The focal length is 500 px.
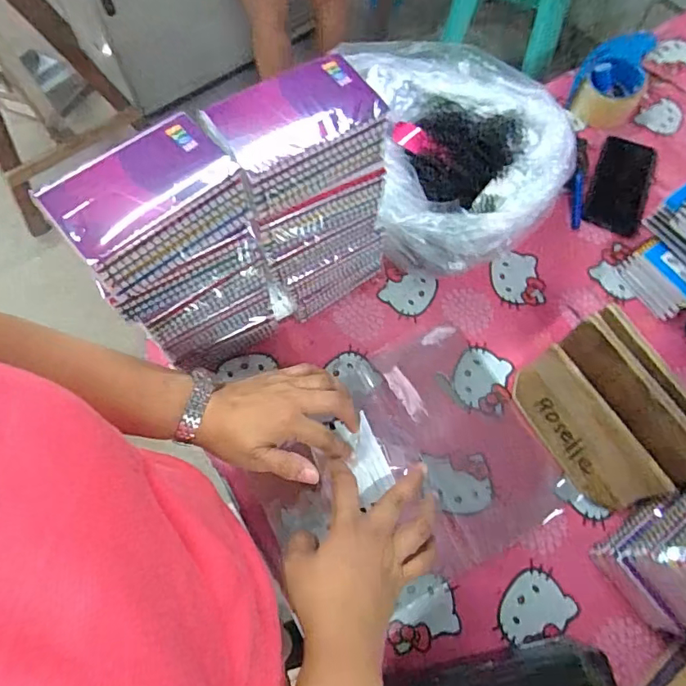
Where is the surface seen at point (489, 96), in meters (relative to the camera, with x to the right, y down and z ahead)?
(0.175, -0.295, 0.596)

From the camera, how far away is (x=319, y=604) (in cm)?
36.1

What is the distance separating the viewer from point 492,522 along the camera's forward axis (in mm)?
557

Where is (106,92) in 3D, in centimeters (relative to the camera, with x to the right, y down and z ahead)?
(-69.0, -73.3, 145.8)

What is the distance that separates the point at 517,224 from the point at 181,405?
412mm

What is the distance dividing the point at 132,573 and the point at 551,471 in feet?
1.62

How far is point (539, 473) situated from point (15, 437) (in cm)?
52.8

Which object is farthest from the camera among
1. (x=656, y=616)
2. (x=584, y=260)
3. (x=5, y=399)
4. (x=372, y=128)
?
(x=584, y=260)

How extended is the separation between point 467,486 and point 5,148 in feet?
4.74

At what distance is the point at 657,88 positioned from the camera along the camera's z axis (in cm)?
78.8

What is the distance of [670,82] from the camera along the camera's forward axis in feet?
2.62

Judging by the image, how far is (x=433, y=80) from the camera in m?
0.61

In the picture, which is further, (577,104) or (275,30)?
(275,30)

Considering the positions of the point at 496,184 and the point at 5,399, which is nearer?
the point at 5,399

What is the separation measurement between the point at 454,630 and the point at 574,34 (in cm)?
188.6

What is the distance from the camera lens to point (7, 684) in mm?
154

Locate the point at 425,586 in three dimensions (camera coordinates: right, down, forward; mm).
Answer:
(88, 260, 534)

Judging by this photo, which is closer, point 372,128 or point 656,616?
point 372,128

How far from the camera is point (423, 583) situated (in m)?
0.54

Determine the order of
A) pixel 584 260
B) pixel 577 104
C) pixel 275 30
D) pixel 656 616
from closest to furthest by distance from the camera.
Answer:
pixel 656 616 → pixel 584 260 → pixel 577 104 → pixel 275 30

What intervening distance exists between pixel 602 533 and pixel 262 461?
1.306ft

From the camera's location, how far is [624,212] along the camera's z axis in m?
0.75

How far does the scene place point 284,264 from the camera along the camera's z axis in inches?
20.35
